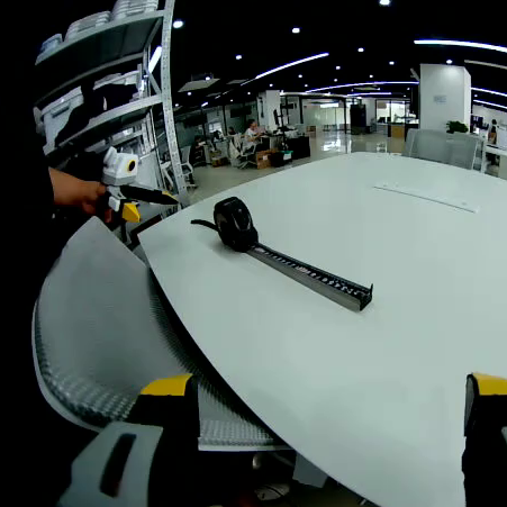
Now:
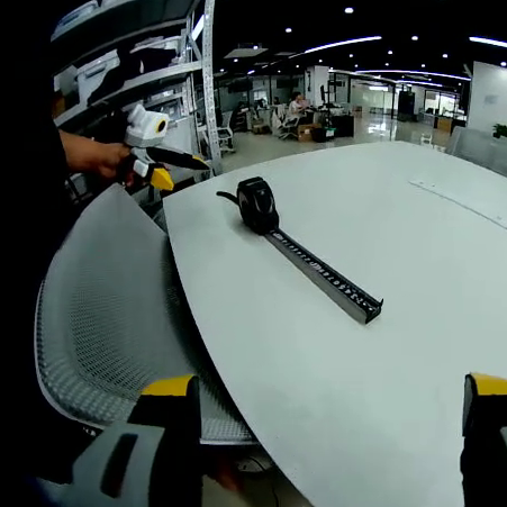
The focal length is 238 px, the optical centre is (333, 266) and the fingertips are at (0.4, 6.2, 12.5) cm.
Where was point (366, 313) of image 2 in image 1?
[359, 301]
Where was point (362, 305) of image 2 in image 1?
[354, 294]
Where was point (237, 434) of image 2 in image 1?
[253, 438]
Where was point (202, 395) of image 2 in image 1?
[205, 398]
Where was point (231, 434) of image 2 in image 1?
[243, 438]
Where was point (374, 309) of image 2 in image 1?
[366, 295]
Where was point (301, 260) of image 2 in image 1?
[287, 266]
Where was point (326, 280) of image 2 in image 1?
[315, 280]
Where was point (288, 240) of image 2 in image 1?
[270, 251]
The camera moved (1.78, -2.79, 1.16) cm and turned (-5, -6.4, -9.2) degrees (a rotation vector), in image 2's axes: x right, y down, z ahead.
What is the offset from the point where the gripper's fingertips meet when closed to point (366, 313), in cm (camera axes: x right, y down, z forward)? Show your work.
Match in image 1: (359, 301)
Lens distortion: small
Corrected for the turn = (359, 301) rotated by (5, 6.4, 9.2) degrees = (381, 286)
Shift in y = 286 - 313 = -27 px
Pixels from centre = 286 - 266 = 20 px
Depth = (focal length * move down - pixels from centre * move ahead) / shift = (238 * (-2.79) - 20 * 1.16) / (-27) = (-664.02 - 23.2) / (-27) = -687.22 / (-27) = 25.5 cm
Right of the camera = (x - centre x) * depth / focal length = (366 - 333) * 25.5 / 238 = 3.5 cm
Down from the camera = (y - centre y) * depth / focal length = (313 - 266) * 25.5 / 238 = 5.0 cm
Offset = (right, down, depth) - fingertips = (3.5, 5.0, 25.5) - (0.4, 6.2, 12.5) = (3.1, -1.2, 13.0) cm
Between the fingers? no
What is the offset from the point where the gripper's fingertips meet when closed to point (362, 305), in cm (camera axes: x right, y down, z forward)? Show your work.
Match in image 1: (354, 294)
Lens distortion: small
Corrected for the turn = (354, 294) rotated by (5, 6.4, 9.2) degrees = (378, 279)
Shift in y = 279 - 305 = -26 px
Pixels from centre = 279 - 266 = 13 px
Depth = (focal length * move down - pixels from centre * move ahead) / shift = (238 * (-2.79) - 13 * 1.16) / (-26) = (-664.02 - 15.08) / (-26) = -679.1 / (-26) = 26.1 cm
Right of the camera = (x - centre x) * depth / focal length = (362 - 333) * 26.1 / 238 = 3.2 cm
Down from the camera = (y - centre y) * depth / focal length = (305 - 266) * 26.1 / 238 = 4.3 cm
Offset = (right, down, depth) - fingertips = (3.2, 4.3, 26.1) - (0.4, 6.2, 12.5) = (2.8, -1.9, 13.6) cm
Between the fingers? no
